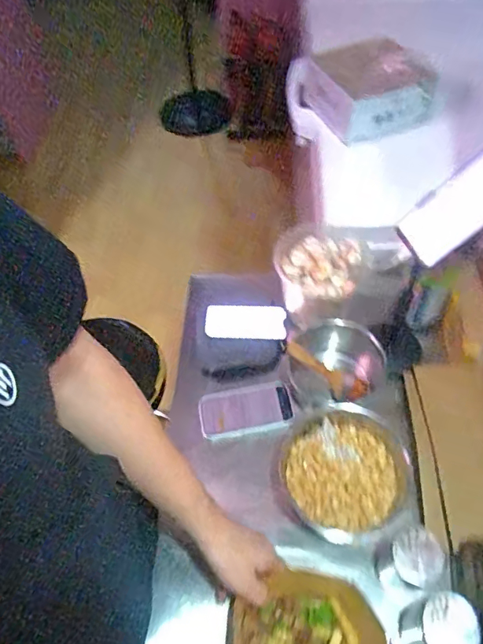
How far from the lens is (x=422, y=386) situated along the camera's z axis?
801mm

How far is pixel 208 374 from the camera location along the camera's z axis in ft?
2.86

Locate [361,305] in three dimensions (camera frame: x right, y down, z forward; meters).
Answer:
(0.234, -0.031, 0.953)

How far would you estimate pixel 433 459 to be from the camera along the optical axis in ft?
2.48

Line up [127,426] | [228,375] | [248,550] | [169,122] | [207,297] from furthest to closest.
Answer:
[169,122], [207,297], [228,375], [248,550], [127,426]

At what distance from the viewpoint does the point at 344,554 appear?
70.0cm

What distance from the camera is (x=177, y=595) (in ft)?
2.11

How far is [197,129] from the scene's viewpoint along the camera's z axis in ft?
3.64

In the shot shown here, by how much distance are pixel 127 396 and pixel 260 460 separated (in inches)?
13.84

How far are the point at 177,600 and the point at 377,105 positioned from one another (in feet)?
3.15

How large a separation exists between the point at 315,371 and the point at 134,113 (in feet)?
2.32

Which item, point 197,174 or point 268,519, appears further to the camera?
point 197,174

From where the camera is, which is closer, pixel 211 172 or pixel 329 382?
pixel 329 382

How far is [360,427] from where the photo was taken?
0.72m

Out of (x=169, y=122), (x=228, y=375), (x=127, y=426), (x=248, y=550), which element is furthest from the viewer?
(x=169, y=122)

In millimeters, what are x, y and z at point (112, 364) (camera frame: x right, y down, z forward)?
(-133, 43, 501)

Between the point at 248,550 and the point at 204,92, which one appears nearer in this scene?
the point at 248,550

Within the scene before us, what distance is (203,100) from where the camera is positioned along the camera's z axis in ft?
3.39

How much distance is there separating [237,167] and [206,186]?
10.4cm

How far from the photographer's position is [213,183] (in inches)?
45.28

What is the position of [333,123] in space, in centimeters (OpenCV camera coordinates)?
(21.0, -45.0, 111.2)

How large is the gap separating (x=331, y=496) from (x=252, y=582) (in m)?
0.17

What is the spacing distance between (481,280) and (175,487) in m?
0.56
